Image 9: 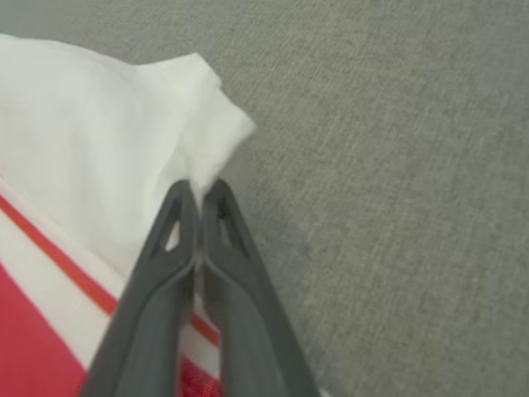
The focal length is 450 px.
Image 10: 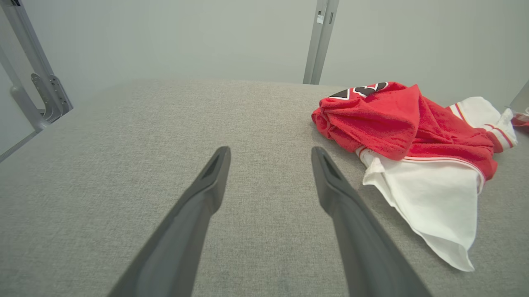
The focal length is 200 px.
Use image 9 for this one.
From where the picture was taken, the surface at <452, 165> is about 15.6 cm away.
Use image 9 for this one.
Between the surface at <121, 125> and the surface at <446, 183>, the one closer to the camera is the surface at <121, 125>.
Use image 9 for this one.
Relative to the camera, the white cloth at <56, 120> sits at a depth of 13.1 cm.
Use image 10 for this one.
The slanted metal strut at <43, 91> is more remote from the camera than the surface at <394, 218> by 49.0 cm.
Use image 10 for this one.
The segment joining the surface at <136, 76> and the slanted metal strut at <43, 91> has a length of 33.1 cm.
